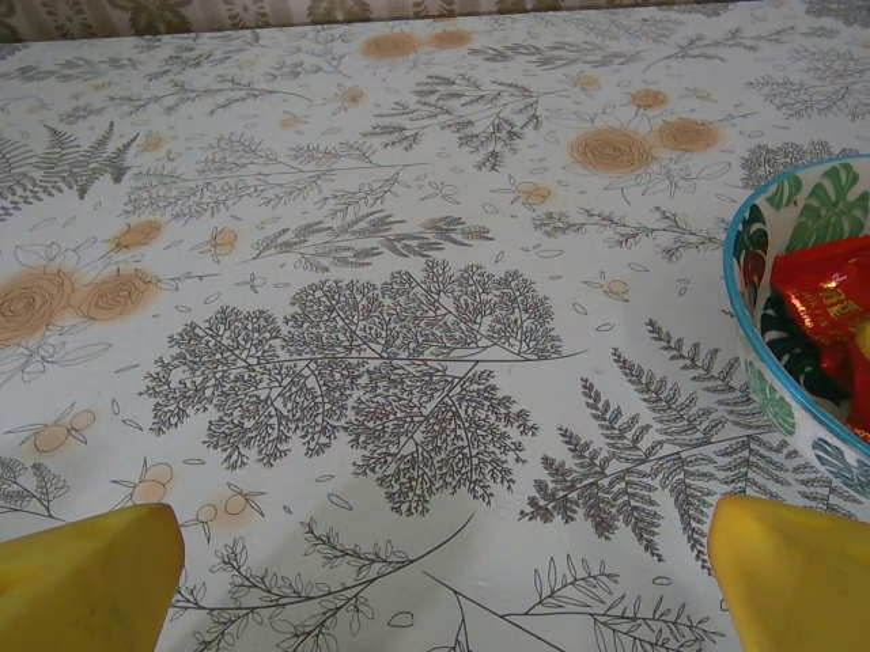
Question: Q: in the gripper's frame, how should the end effector translate to align with the patterned bowl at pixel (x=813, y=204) (inches)? Digits only. Count right and down as positive.
Answer: 4.6, -1.4

Question: Distance the end effector must still advance to draw level with the patterned bowl (inches)? Digits only.
Answer: 3.8

